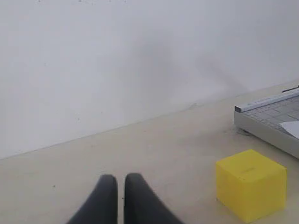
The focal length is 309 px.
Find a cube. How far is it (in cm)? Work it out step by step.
Pixel: (250, 185)
Endpoints: (250, 149), (250, 222)
Size in the image = 222 − 149 = 73 px
Physical size ≈ 9.6 cm
Distance = focal length × physical size ÷ size in the image = 309 × 9.6 ÷ 73 = 40.6 cm
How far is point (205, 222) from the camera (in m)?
0.403
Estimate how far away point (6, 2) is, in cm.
56.4
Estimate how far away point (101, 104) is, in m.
0.689
